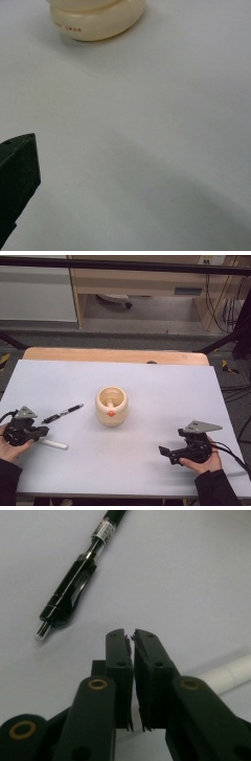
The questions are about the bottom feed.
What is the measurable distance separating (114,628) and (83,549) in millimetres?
63

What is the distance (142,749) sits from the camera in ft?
0.38

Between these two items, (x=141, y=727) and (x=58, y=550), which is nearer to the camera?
(x=141, y=727)

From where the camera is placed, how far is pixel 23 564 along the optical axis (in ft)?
0.48

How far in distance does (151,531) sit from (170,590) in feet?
0.17

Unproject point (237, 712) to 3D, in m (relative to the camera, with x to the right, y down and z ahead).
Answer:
(0.061, 0.043, 0.131)

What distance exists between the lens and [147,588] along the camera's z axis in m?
0.15

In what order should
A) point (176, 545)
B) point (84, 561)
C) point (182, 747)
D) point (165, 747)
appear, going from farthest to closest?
point (176, 545) → point (84, 561) → point (165, 747) → point (182, 747)

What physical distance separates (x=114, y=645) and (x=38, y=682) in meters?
0.06

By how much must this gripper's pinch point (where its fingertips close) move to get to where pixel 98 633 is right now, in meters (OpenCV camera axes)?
(-0.016, -0.008, 0.022)

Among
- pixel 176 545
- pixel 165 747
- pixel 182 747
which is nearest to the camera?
pixel 182 747

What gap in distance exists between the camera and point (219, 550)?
0.17 metres

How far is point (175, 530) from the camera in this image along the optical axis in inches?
6.91

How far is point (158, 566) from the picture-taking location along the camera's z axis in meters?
0.16

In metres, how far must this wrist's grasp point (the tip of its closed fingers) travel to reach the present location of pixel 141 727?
0.04

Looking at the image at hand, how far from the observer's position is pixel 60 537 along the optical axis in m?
0.16

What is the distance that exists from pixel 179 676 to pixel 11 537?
14.9 cm

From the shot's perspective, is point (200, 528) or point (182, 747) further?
point (200, 528)

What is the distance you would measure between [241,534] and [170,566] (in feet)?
0.23

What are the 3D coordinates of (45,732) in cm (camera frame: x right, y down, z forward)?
(-2.0, 2.4, 5.5)

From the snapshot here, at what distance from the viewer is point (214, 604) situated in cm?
15.5

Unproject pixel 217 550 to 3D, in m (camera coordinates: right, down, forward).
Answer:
(0.068, -0.063, 0.174)

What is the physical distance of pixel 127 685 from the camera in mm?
76

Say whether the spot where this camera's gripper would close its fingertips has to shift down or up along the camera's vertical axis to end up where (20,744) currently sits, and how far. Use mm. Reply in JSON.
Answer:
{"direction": "down", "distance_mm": 18}

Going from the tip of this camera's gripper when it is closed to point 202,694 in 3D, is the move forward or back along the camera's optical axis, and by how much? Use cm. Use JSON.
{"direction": "back", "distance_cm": 4.6}
